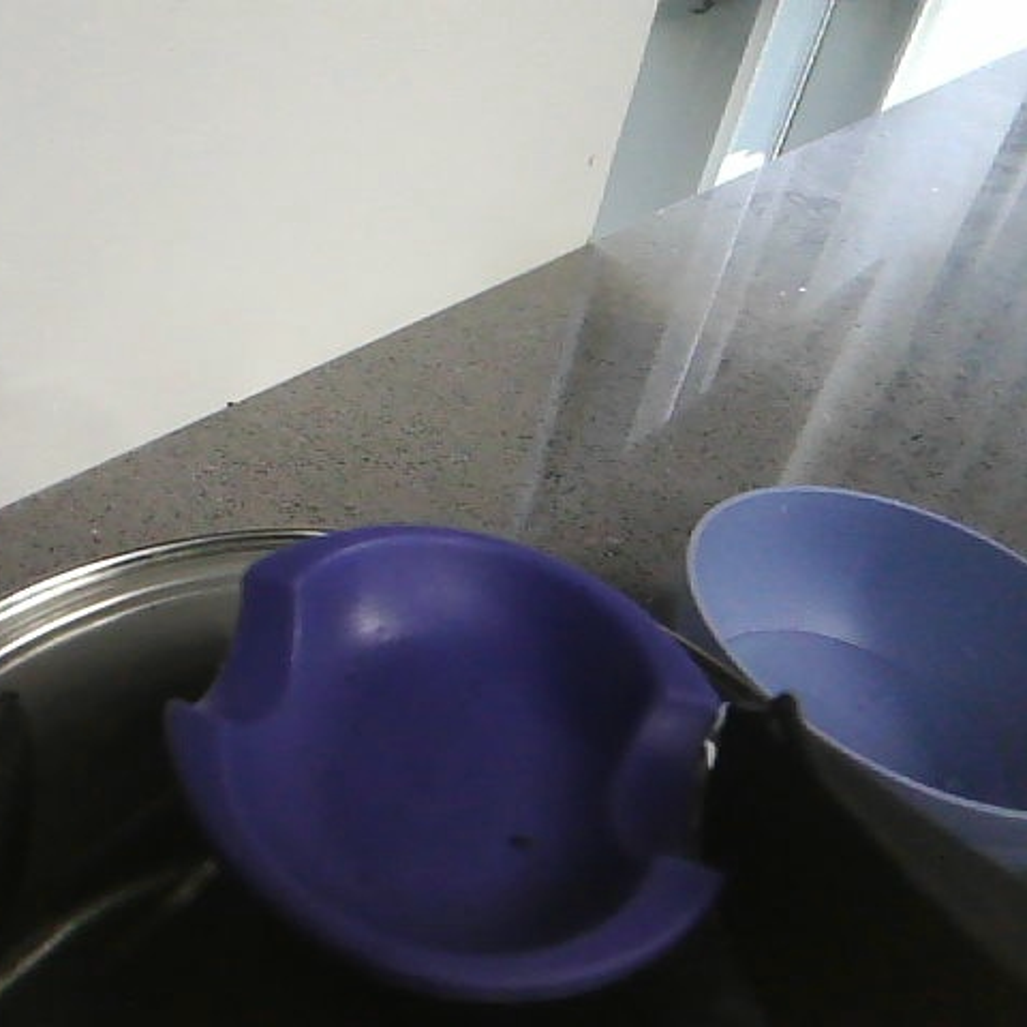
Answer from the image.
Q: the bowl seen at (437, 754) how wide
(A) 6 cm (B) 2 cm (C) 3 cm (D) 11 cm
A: A
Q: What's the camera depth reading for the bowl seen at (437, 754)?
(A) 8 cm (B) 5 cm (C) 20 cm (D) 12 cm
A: D
